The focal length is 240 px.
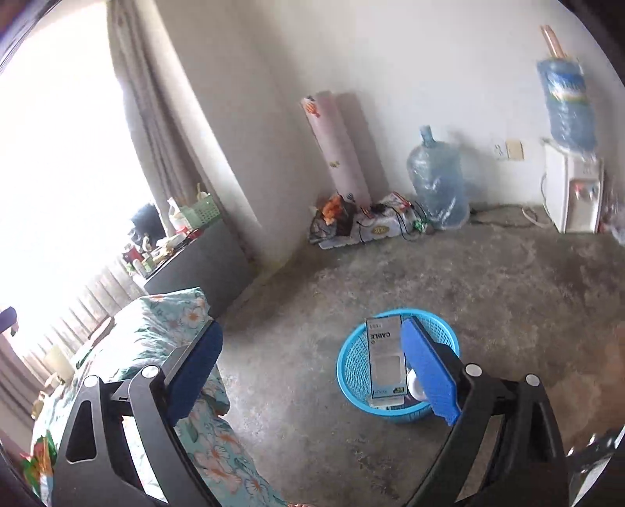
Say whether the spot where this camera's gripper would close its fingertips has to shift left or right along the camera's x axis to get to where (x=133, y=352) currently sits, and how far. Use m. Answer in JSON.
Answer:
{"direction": "left", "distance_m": 0.279}

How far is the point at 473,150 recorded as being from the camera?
92.6 centimetres

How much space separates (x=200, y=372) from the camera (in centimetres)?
8.3

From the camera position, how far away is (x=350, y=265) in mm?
1135

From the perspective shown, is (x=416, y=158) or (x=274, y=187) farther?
(x=274, y=187)

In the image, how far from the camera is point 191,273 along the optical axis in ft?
3.61

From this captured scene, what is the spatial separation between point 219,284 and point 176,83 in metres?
1.19

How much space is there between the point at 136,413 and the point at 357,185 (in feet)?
4.45

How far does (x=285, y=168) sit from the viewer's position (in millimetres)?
1396

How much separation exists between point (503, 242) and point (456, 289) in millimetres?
359

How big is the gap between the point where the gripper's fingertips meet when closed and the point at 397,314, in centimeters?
42.9

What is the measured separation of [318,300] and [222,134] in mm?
962

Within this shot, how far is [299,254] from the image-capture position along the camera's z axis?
1427mm

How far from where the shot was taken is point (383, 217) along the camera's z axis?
1.17 metres

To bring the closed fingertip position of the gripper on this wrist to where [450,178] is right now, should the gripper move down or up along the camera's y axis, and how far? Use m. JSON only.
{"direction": "up", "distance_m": 0.401}

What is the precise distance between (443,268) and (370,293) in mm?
317

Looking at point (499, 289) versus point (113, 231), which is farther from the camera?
point (113, 231)

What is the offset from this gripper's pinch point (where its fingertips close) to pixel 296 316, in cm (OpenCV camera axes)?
(-5.8, 21.3, 86.6)

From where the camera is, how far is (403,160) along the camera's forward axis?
1204 millimetres

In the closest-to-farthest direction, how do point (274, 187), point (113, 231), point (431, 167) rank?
point (431, 167) → point (274, 187) → point (113, 231)

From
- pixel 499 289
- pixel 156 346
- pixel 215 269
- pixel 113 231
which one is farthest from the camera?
pixel 113 231

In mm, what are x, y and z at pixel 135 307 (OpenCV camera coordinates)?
(-415, 119, 454)

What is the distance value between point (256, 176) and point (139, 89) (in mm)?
1003

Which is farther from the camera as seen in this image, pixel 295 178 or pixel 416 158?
pixel 295 178

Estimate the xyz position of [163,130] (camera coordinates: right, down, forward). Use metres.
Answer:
(-0.883, -0.773, 1.107)

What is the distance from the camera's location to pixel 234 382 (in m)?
0.80

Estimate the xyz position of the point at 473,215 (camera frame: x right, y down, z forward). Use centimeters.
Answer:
(84.4, -21.6, 102.1)
